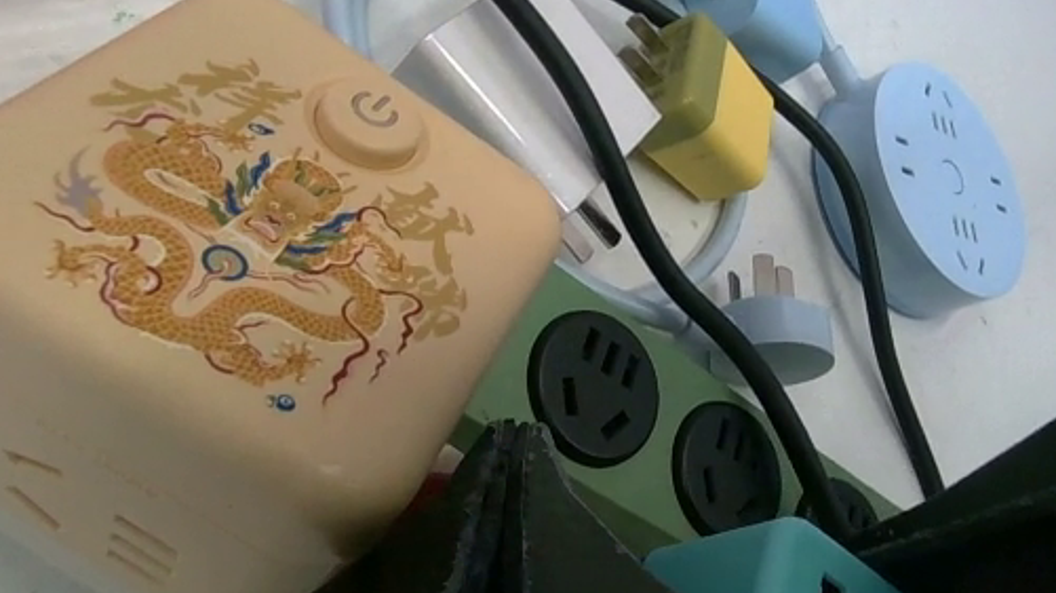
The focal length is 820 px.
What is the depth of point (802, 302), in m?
0.24
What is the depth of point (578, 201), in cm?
20.7
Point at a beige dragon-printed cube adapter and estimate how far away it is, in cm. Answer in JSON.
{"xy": [207, 285], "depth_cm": 7.7}
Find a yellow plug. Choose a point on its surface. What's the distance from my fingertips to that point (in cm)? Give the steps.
Where the fingertips would meet: at (516, 434), depth ≈ 14.8 cm
Yellow plug: at (709, 142), depth ≈ 24.3 cm
Forward = object depth - fingertip depth = 24.3 - 14.8 = 9.5 cm
Right of the fingertips ≈ 5.2 cm
Down from the fingertips ≈ -7.0 cm
Straight-line distance = √(forward² + right² + down²) = √(9.5² + 5.2² + (-7.0)²) = 12.9 cm
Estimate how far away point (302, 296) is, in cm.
7.9
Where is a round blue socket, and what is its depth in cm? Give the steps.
Pixel: (920, 144)
Edges: (889, 71), (974, 300)
Apparent size = √((974 - 889)² + (300 - 71)²) = 244 px
Actual size ≈ 9.4 cm
Depth = focal length × actual size / apparent size = 820 × 9.4 / 244 = 31.6 cm
